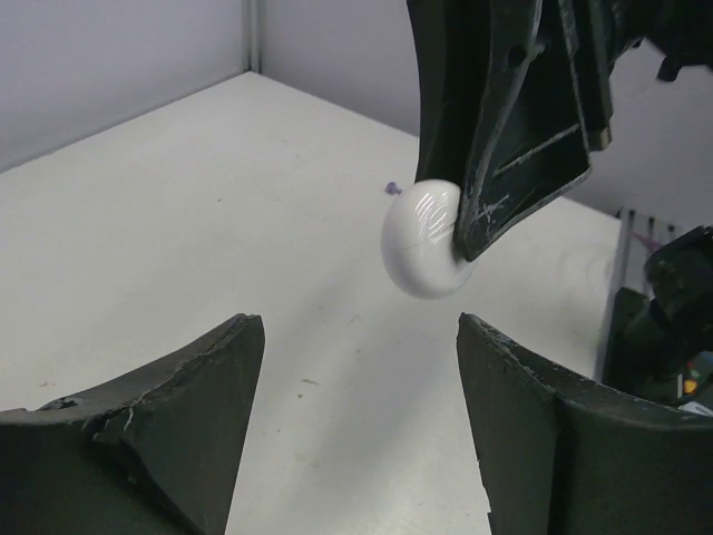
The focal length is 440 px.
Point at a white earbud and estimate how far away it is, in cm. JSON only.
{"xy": [425, 264], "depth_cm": 16.5}
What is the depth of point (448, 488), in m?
0.341
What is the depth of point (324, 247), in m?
0.514
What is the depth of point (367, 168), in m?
0.644
